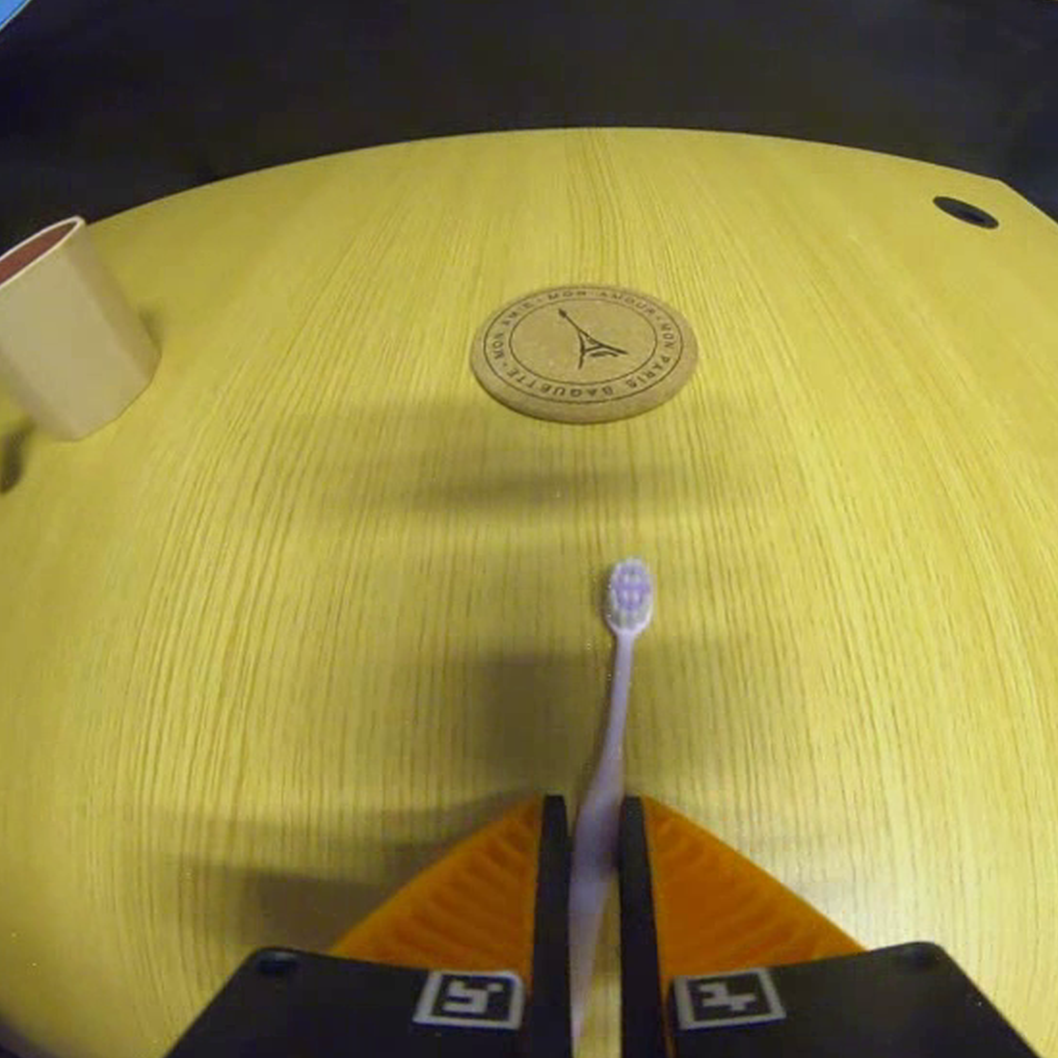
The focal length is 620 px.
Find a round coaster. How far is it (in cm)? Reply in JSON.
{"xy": [586, 351], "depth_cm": 25.5}
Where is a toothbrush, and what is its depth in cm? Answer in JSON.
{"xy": [629, 582], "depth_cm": 18.8}
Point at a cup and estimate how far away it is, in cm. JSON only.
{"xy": [89, 380], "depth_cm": 22.4}
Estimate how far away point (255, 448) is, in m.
0.23
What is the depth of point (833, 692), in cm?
17.0
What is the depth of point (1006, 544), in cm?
19.4
